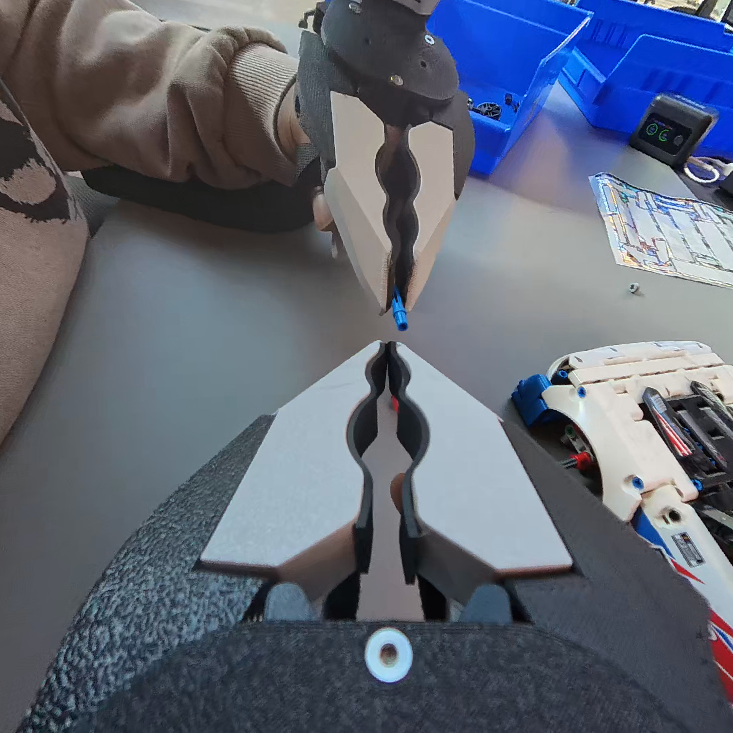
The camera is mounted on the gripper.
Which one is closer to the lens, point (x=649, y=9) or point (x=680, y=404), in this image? Point (x=680, y=404).
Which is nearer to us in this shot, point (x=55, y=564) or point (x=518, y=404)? Point (x=55, y=564).
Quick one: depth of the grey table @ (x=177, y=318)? 24.6 centimeters.
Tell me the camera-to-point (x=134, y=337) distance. 23.4 centimeters.
